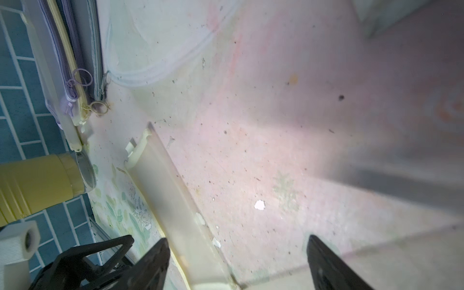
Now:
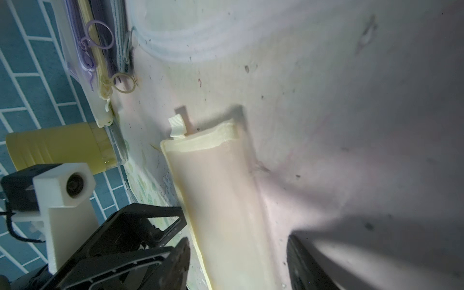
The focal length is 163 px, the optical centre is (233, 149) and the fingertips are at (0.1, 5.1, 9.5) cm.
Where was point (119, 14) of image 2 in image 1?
[98, 64]
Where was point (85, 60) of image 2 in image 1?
[71, 93]
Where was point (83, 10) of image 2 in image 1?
[71, 63]
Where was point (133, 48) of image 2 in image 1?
[107, 84]
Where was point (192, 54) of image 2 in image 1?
[147, 80]
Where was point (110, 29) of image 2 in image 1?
[90, 73]
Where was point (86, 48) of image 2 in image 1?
[72, 85]
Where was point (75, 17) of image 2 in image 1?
[64, 67]
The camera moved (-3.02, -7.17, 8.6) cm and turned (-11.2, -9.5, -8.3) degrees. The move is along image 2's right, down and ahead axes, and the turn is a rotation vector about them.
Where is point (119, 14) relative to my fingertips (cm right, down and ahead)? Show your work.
In image 1: (98, 64)
Lens distortion: small
Corrected for the turn = (98, 64) rotated by (11.2, 9.5, 8.3) degrees = (139, 13)
Parallax in x = 139 - 119 = 20 px
Pixels from centre = 139 - 233 = -94 px
Depth = (focal length × move right - pixels from centre × move ahead) / parallax = (163 × (-3.02) - (-94) × 8.6) / 20 = (-492.26 - (-808.4)) / 20 = 316.14 / 20 = 15.8 cm
Right of the camera ≈ -11.1 cm
Down from the camera ≈ -12.3 cm
From the fingertips = (right, down, depth) - fingertips = (-11.1, -12.3, 15.8) - (0.1, 5.1, 9.5) = (-11.2, -17.4, 6.3) cm
Would closing now pinch that exact spot? no
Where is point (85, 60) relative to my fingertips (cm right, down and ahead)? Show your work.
In image 1: (71, 93)
Lens distortion: small
Corrected for the turn = (71, 93) rotated by (11.2, 9.5, 8.3) degrees = (116, 44)
Parallax in x = 116 - 85 = 31 px
Pixels from centre = 116 - 233 = -117 px
Depth = (focal length × move right - pixels from centre × move ahead) / parallax = (163 × (-3.02) - (-117) × 8.6) / 31 = (-492.26 - (-1006.2)) / 31 = 513.94 / 31 = 16.6 cm
Right of the camera ≈ -15.1 cm
Down from the camera ≈ -8.4 cm
From the fingertips = (right, down, depth) - fingertips = (-15.1, -8.4, 16.6) - (0.1, 5.1, 9.5) = (-15.2, -13.5, 7.1) cm
Would closing now pinch that exact spot? no
